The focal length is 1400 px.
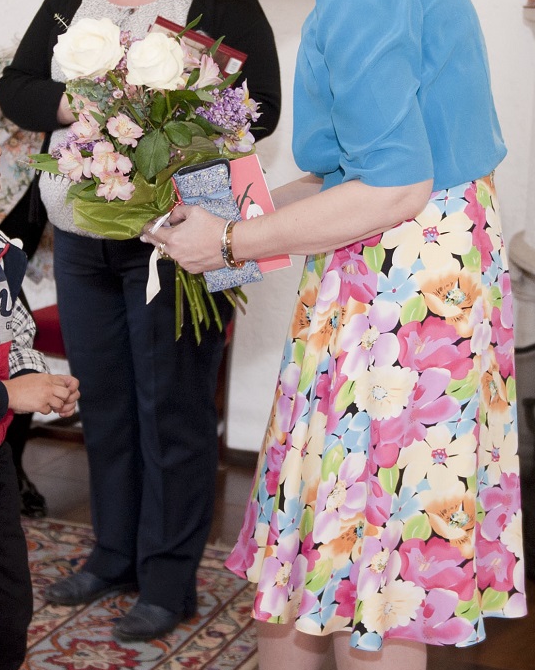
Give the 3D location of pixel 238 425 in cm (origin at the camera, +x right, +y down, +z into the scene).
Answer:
(-10, 31, 485)

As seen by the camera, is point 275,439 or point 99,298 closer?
point 275,439

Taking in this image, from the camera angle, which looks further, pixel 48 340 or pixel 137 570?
pixel 48 340

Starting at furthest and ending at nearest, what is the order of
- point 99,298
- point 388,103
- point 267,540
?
point 99,298 > point 267,540 > point 388,103

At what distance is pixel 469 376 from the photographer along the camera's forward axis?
2189mm

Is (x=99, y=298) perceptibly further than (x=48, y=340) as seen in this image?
No

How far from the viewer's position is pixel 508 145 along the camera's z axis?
4.39 meters

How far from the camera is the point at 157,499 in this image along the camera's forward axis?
11.0ft

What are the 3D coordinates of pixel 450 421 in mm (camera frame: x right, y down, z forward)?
(285, 135, 2186)

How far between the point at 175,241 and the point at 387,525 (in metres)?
0.56

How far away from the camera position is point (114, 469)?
3459mm

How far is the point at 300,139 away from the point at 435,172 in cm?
22

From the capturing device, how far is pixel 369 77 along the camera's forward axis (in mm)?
1955

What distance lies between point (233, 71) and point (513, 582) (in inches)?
42.6

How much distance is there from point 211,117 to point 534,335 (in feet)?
5.99

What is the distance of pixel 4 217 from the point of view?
12.6 feet

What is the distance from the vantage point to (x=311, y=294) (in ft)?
7.56

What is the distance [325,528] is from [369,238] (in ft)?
1.51

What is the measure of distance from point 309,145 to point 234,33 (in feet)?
3.52

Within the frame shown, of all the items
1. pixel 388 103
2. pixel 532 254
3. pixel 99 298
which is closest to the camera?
pixel 388 103

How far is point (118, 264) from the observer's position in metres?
3.22

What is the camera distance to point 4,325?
250 centimetres

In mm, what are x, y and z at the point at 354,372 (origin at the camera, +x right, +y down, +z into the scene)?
(135, 58, 2179)
